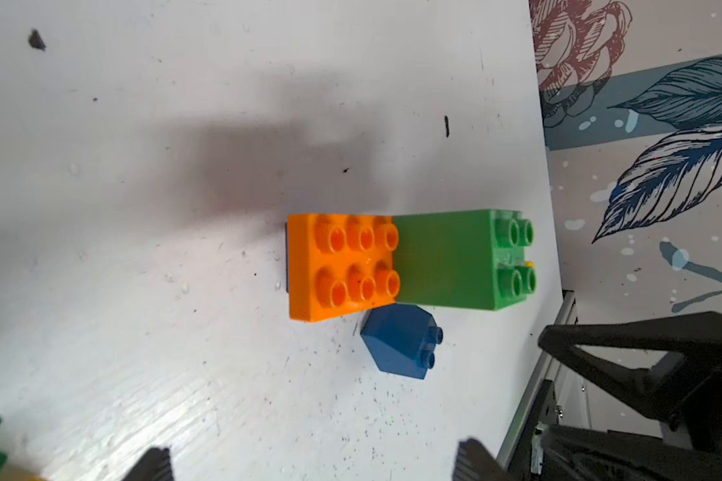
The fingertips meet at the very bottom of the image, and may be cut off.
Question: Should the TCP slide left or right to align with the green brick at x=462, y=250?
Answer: Right, as far as I can tell.

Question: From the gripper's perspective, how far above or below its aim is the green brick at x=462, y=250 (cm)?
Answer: Roughly 0.6 cm up.

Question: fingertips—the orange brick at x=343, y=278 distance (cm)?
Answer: approx 5.9 cm

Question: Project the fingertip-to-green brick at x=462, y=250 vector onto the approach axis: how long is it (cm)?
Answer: Close to 7.1 cm.

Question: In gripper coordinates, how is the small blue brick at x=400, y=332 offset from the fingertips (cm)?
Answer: Move the gripper 5.0 cm to the right, 7.7 cm down and 12.5 cm forward.

